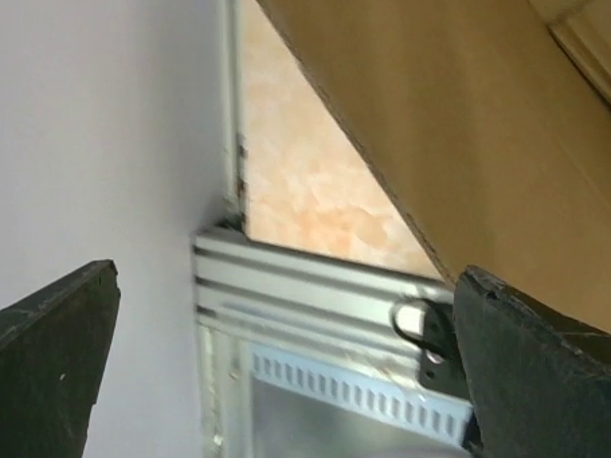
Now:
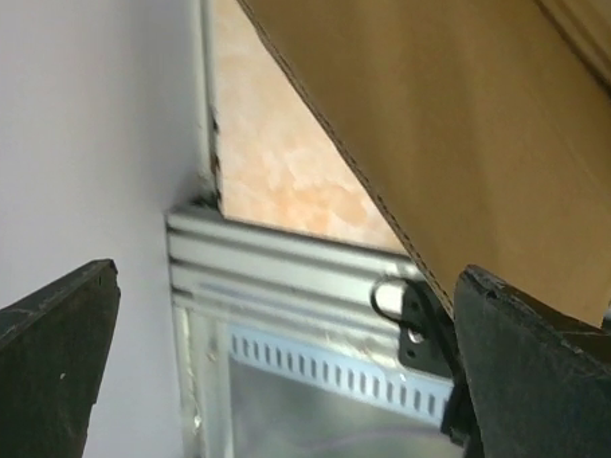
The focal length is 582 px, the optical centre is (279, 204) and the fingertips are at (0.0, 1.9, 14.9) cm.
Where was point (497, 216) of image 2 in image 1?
[514, 237]
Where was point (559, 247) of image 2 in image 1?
[573, 268]
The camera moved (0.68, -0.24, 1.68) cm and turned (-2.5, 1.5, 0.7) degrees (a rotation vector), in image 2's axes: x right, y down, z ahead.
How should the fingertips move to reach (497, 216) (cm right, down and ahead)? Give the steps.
Match in image 1: (514, 237)
Lens distortion: small
Corrected for the turn = (514, 237) rotated by (2.5, -1.5, -0.7) degrees = (496, 209)
Disparity in y = 209 - 216 = -7 px, too small to triangulate
Depth ~ 20.0 cm
Right of the camera = (x - centre x) * depth / focal length = (497 - 279) * 20.0 / 582 = 7.5 cm
Down from the camera = (y - centre y) * depth / focal length = (216 - 204) * 20.0 / 582 = 0.4 cm
Offset = (right, down, depth) - fingertips = (7.5, 0.4, 20.0) - (0.0, 1.9, 14.9) = (7.5, -1.5, 5.1) cm
Between the fingers? no
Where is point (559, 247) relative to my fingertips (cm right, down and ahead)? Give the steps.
Match in image 1: (573, 268)
Lens distortion: small
Corrected for the turn = (573, 268) rotated by (2.5, -1.5, -0.7) degrees = (554, 238)
Disparity in y = 238 - 247 = -9 px, too small to triangulate
Depth ~ 22.0 cm
Right of the camera = (x - centre x) * depth / focal length = (559 - 279) * 22.0 / 582 = 10.6 cm
Down from the camera = (y - centre y) * depth / focal length = (247 - 204) * 22.0 / 582 = 1.6 cm
Offset = (right, down, depth) - fingertips = (10.6, 1.6, 22.0) - (0.0, 1.9, 14.9) = (10.6, -0.3, 7.1) cm
Between the fingers? no
